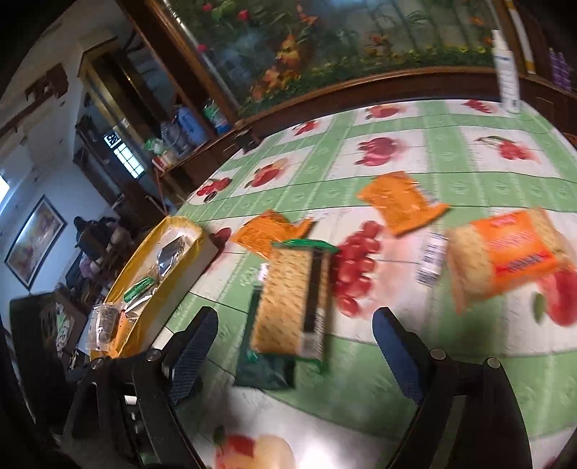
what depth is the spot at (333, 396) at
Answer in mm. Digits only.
118
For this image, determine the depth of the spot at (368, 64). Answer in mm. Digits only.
777
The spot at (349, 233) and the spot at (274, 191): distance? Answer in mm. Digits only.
166
